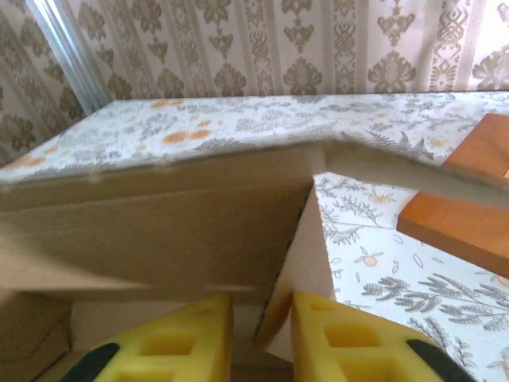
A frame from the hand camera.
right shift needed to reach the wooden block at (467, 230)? yes
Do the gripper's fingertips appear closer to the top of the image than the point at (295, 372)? yes
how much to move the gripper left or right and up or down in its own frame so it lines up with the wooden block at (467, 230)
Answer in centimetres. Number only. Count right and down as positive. (15.5, 5.0)
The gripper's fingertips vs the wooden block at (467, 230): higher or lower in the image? lower
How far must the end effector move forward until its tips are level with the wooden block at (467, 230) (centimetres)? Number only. 12.2
